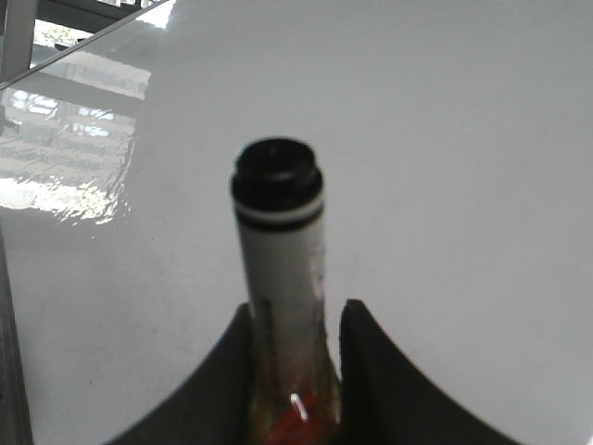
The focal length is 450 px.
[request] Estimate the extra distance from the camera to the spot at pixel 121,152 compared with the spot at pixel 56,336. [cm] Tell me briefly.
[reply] 14.1 centimetres farther.
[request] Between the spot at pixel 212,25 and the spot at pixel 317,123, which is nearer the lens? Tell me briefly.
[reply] The spot at pixel 317,123, by the look of it.
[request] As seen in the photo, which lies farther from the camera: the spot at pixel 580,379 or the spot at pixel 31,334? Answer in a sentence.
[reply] That's the spot at pixel 31,334.
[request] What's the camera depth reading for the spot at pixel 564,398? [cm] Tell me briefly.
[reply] Looks like 18.5 centimetres.
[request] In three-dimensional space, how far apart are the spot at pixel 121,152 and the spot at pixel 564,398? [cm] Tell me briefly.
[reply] ~39.7 centimetres
